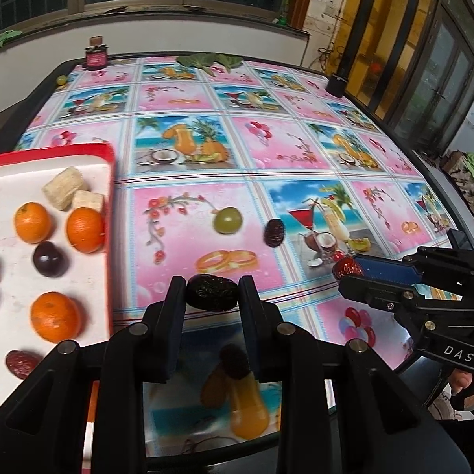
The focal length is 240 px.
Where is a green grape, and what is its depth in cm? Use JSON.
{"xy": [227, 220], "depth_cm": 21.3}
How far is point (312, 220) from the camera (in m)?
0.252
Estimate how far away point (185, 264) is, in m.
0.201
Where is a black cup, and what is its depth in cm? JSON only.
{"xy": [336, 83], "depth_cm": 54.5}
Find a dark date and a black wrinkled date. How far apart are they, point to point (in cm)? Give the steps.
Dark date: pixel (274, 231), depth ≈ 21.5 cm
Black wrinkled date: pixel (211, 292), depth ≈ 11.3 cm
Offset across the image ≈ 6.2 cm
Depth offset = 21.5 − 11.3 = 10.2 cm
Total distance = √(offset across the image² + depth offset²) = √(6.2² + 10.2²) = 11.9 cm
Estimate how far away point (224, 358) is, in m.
0.155
